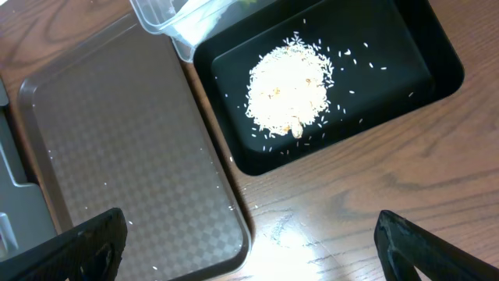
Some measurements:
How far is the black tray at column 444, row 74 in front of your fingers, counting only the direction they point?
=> 22.3 cm.
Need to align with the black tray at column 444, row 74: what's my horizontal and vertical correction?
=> Right by 22.6 cm, up by 1.9 cm.
